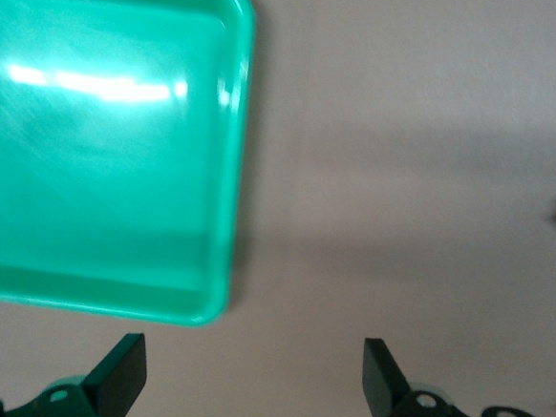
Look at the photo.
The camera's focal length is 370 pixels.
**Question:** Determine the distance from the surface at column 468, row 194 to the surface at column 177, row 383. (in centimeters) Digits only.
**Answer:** 30.4

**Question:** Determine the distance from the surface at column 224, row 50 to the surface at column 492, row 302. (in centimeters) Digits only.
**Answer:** 29.7

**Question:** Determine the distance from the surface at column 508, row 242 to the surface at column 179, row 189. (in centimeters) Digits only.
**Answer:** 26.9

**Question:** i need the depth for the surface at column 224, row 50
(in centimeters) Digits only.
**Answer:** 26.3

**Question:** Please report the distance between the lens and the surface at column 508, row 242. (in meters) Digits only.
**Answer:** 0.298

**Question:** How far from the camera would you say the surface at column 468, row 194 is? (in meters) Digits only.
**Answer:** 0.288

